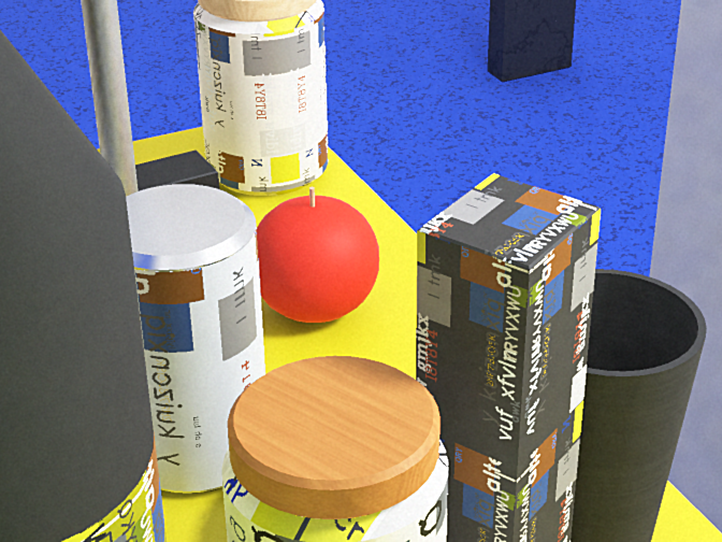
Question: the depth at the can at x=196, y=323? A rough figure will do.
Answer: 557 mm.

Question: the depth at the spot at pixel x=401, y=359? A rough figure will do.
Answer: 691 mm.

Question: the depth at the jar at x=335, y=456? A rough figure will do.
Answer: 406 mm.

